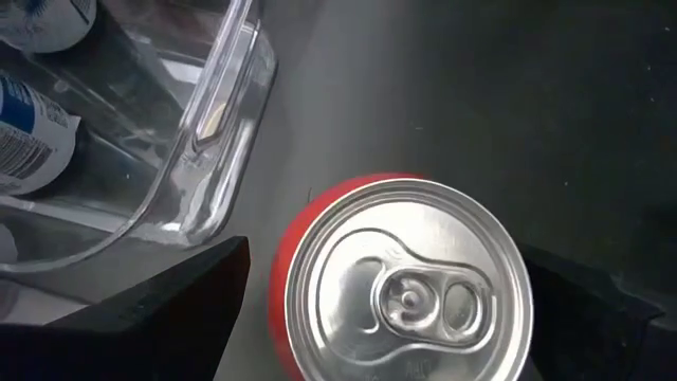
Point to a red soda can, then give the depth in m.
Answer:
(407, 286), 0.076 m

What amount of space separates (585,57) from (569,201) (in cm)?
10.8

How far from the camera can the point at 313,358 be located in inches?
2.76

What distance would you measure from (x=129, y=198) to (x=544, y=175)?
0.25 meters

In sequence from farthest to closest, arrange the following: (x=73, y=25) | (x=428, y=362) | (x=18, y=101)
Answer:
(x=73, y=25), (x=18, y=101), (x=428, y=362)

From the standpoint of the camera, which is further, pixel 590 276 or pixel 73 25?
pixel 73 25

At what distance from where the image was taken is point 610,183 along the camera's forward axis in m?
0.22

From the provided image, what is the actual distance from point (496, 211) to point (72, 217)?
24.9cm

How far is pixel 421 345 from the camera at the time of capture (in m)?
0.07

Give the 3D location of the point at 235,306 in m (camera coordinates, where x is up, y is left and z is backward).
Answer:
(-0.032, 0.030, -0.097)

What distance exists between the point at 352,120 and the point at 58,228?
0.18 meters

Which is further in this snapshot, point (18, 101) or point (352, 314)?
point (18, 101)

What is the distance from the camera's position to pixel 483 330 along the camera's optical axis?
0.245ft

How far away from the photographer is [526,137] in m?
0.22

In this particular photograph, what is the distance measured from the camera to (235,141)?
20.9 cm

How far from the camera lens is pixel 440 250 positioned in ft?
0.26

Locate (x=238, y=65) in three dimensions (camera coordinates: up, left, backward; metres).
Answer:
(0.083, 0.067, -0.221)

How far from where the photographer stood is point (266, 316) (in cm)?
18.8
